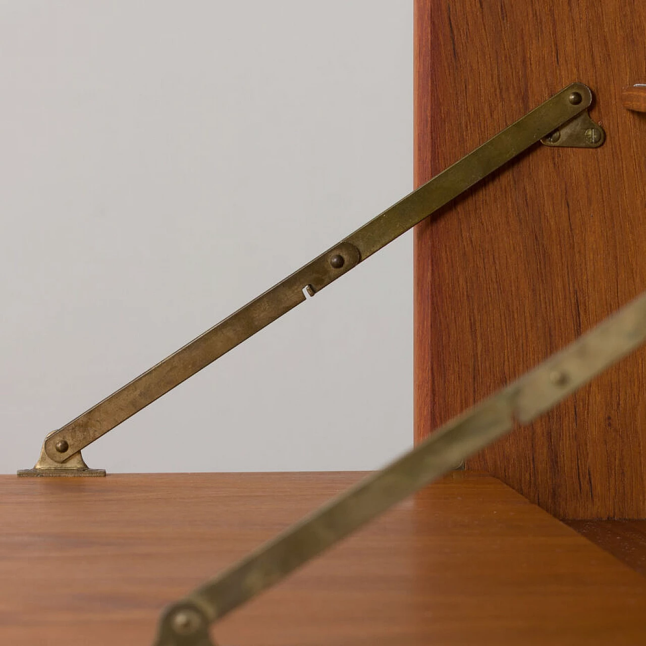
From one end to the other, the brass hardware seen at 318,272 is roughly 10 inches.
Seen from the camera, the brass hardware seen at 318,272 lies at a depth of 22 inches.
